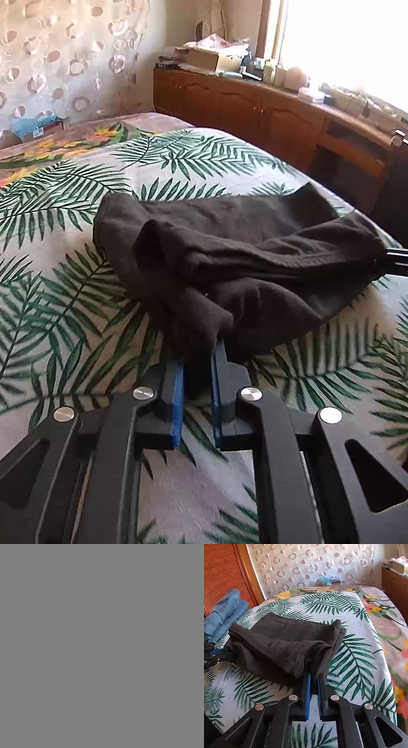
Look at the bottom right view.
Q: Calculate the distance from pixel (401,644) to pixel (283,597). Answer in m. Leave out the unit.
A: 1.254
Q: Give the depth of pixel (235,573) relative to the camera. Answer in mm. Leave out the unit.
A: 868
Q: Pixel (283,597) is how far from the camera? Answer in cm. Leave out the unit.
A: 121.7
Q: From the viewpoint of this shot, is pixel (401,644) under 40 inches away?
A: Yes.
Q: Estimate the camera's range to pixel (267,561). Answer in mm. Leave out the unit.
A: 1602
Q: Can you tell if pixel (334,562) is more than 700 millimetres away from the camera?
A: Yes.
